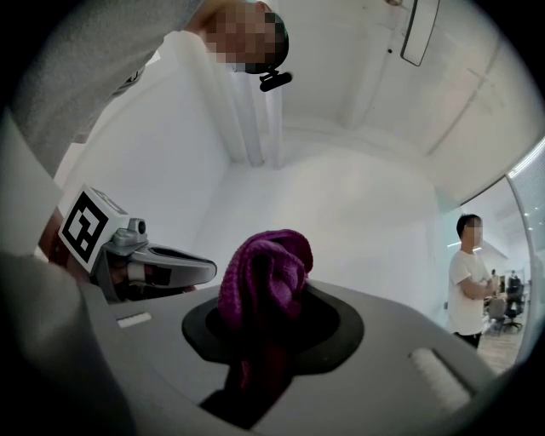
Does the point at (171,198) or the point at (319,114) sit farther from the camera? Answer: the point at (319,114)
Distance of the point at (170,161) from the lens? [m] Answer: 0.581m
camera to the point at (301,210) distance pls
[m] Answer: 0.974m
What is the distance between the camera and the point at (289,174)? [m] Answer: 1.117m
